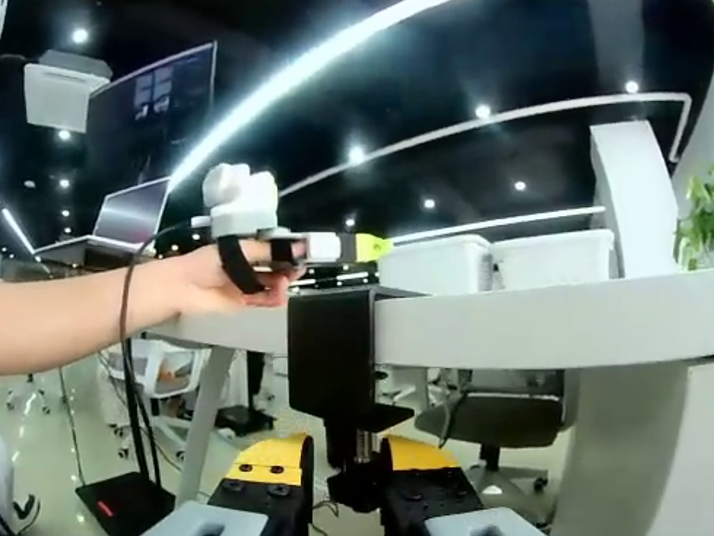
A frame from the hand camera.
how far away is the chair @ 498,419 from the black clamp fixture @ 329,361
Give it in centimetres. Answer: 95.1 cm
What depth would a depth sensor at the camera report for the white desk @ 570,322, in centimetres? Answer: 7.2 cm
please estimate depth for the chair @ 498,419
Give it in centimetres. Answer: 82.1 cm
For the log: distance between the point at 286,314 and the white desk @ 570,322, in centimetres? Answer: 11.7 cm
Can you tell me which is farther away, the point at 111,206 or the black clamp fixture @ 329,361? Answer: the point at 111,206
which of the point at 139,95 and the point at 327,329 does the camera see from farther away Answer: the point at 139,95
Along the viewing direction, how far away is the point at 418,511, in centimetres? Answer: 5.6 cm
Determine the additional camera distance of the point at 283,32 over the point at 286,314. Give it in centimetres. Answer: 180.8 cm
